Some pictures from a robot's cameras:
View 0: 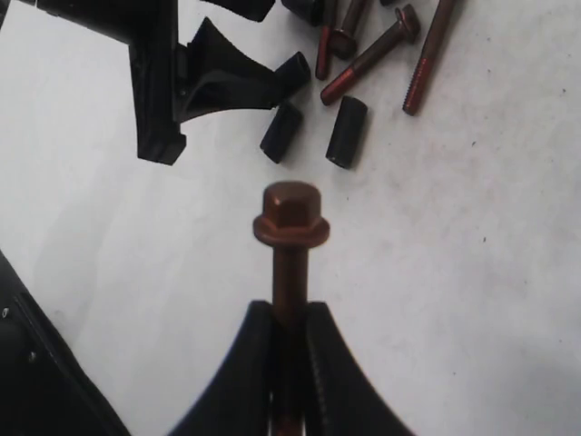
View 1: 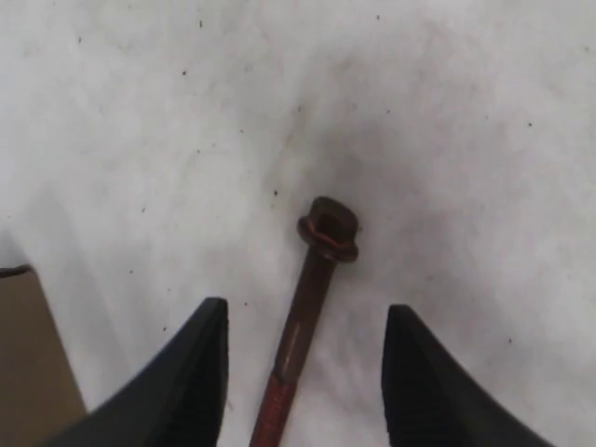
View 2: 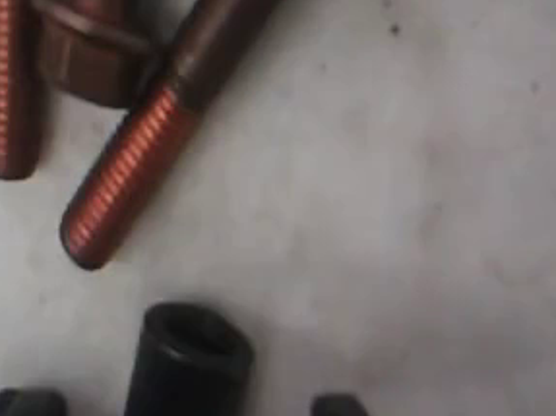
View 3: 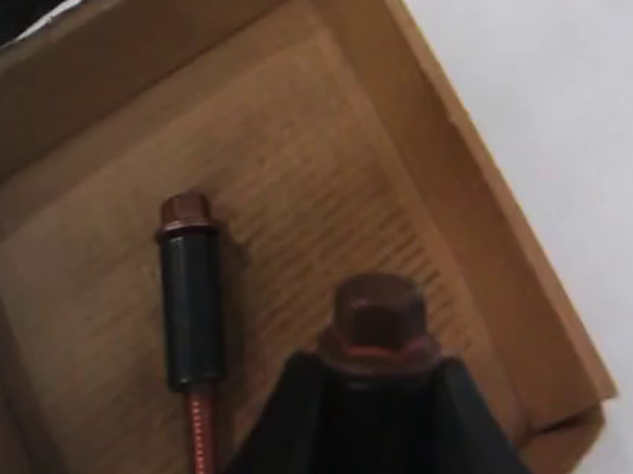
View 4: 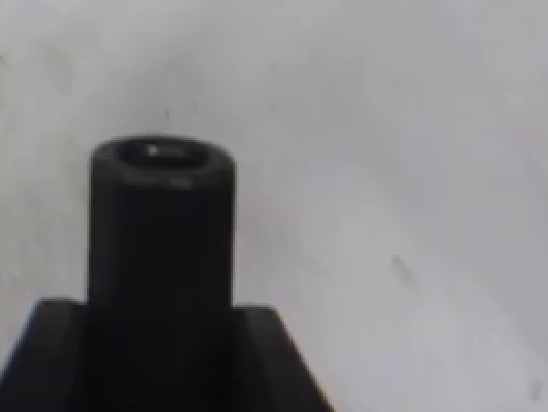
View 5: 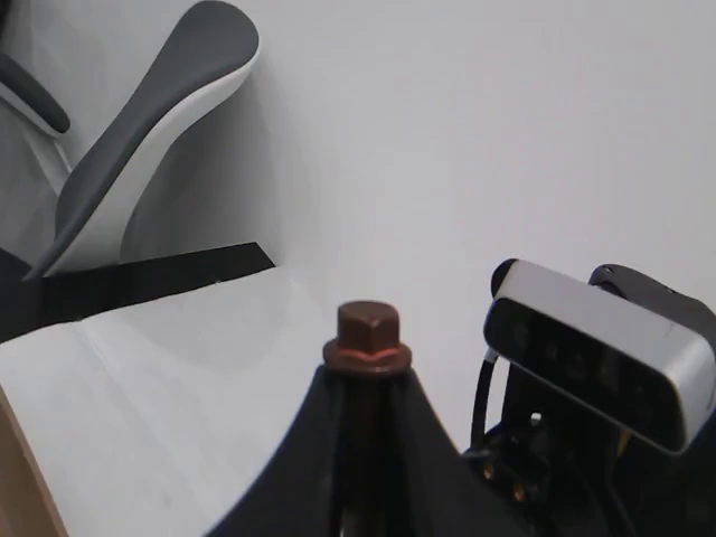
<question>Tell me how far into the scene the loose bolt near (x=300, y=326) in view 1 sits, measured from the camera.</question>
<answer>The loose bolt near (x=300, y=326) in view 1 is at a depth of 153 mm.</answer>
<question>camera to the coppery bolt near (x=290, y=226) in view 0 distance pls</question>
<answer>Measured from the camera, the coppery bolt near (x=290, y=226) in view 0 is 97 mm away.</answer>
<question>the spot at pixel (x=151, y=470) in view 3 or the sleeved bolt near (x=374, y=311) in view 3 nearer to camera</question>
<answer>Comparing the spot at pixel (x=151, y=470) in view 3 and the sleeved bolt near (x=374, y=311) in view 3, the smaller distance from the camera belongs to the sleeved bolt near (x=374, y=311) in view 3.</answer>
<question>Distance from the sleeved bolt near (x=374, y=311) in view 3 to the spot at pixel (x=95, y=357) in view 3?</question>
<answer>From the spot at pixel (x=95, y=357) in view 3 to the sleeved bolt near (x=374, y=311) in view 3 it is 139 mm.</answer>
